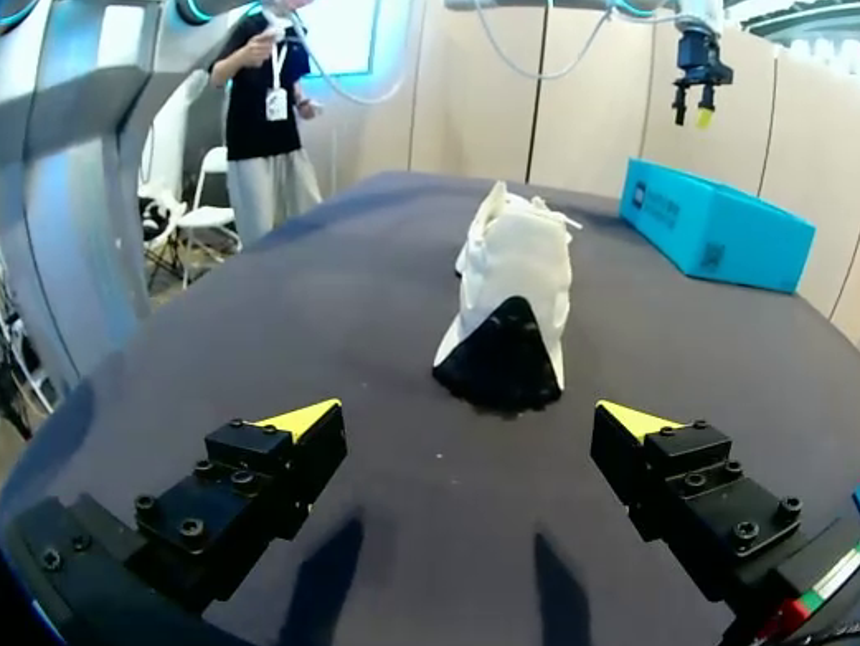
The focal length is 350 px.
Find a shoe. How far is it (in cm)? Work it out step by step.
Position in the image: (500, 361)
Edges: (461, 287), (566, 315)
Size in pixels = √((566 − 461)² + (315 − 287)²) = 109 px
Physical size ≈ 6.9 cm
Depth = focal length × physical size / size in pixels = 350 × 6.9 / 109 = 22.2 cm
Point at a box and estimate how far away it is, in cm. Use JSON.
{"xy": [717, 230], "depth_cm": 42.5}
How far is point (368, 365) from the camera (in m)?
0.239
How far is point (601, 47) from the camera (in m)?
1.422
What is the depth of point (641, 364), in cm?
26.7
